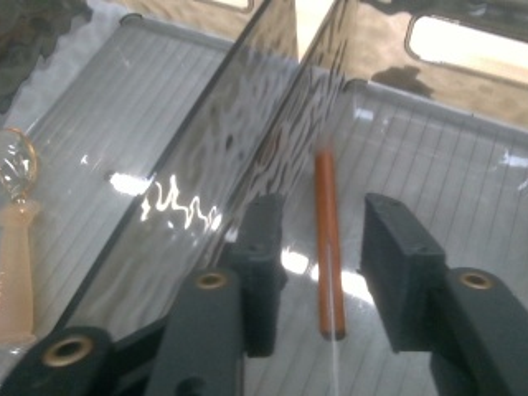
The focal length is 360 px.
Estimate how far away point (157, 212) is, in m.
0.15
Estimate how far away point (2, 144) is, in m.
0.23
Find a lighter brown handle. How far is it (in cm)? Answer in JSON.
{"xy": [10, 312], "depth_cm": 18.1}
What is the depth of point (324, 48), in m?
0.18
